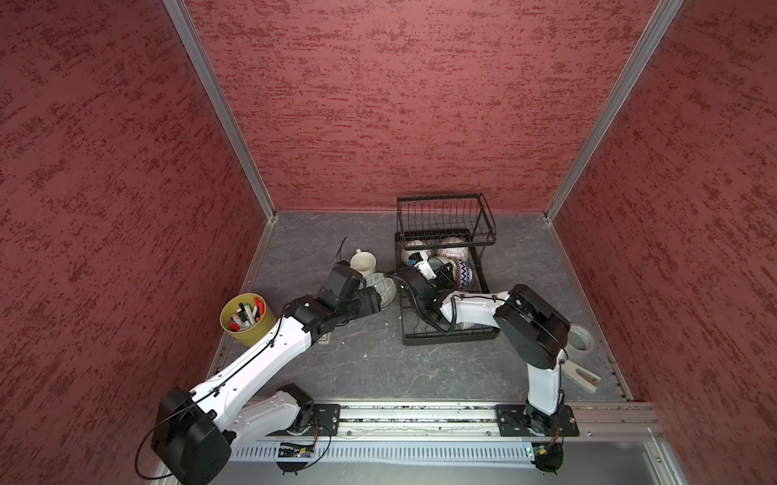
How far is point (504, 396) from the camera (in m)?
0.799
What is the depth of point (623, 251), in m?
0.876
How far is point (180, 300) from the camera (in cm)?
75.4
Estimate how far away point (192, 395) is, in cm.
41.2
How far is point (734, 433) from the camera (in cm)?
58.7
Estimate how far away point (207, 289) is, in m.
0.864
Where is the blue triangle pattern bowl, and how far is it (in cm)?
(458, 254), 102.6 cm
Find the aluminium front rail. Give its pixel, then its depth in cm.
(625, 421), 76.7 cm
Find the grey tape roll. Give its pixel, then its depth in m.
(576, 336), 0.903 m
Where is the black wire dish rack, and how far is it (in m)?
(438, 221), 0.940 m
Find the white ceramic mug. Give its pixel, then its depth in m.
(364, 262), 0.999 m
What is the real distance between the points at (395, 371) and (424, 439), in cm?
17.6
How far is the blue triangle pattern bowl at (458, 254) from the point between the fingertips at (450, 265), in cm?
11.4
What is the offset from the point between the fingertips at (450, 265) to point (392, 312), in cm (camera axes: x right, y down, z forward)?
-18.3, 15.5, 2.8
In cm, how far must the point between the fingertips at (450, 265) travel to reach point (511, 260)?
30.7
